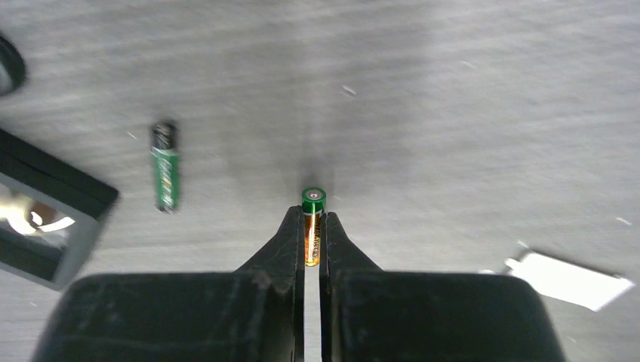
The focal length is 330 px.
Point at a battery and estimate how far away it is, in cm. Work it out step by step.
Pixel: (163, 130)
Edge pixels: (152, 167), (177, 166)
Size in the image = sqrt((177 - 152)^2 + (167 - 166)^2) = 25 px
Physical size ≈ 1.1 cm
Distance from the camera = focal length * physical size / size in the image = 330 * 1.1 / 25 = 14.5 cm
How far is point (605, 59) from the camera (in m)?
0.116
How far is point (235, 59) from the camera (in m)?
0.123
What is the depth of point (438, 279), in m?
0.034
